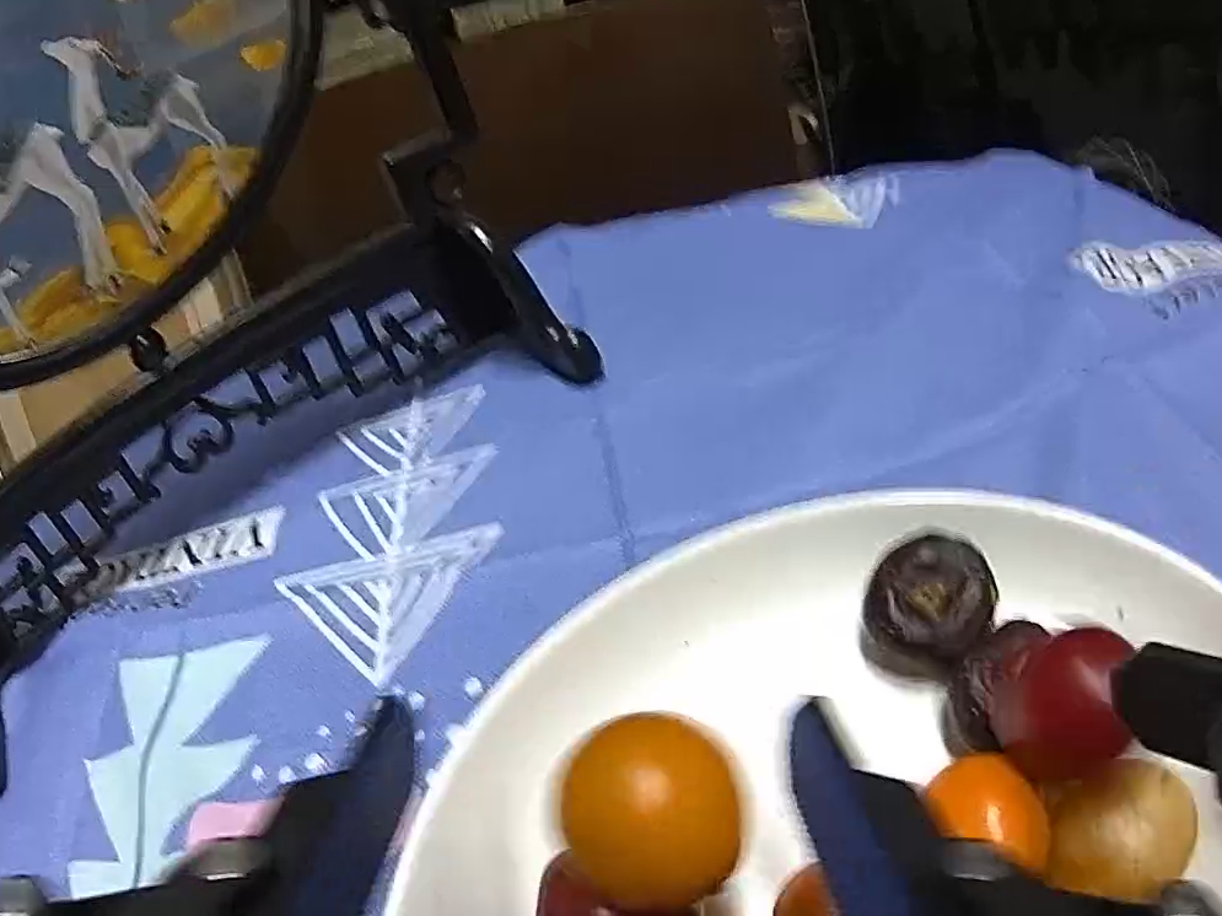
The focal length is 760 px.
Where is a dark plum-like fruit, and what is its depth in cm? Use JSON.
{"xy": [927, 601], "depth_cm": 19.8}
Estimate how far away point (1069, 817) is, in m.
0.138
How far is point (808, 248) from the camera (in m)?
0.440
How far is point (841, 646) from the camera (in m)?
0.216
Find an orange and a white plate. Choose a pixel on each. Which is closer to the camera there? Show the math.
Orange: at (647, 790), depth: about 12.0 cm
White plate: at (736, 624), depth: about 22.4 cm
Comparison: 12.0 < 22.4
Closer to the camera: orange
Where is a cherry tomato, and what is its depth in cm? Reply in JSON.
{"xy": [1056, 723], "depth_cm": 13.6}
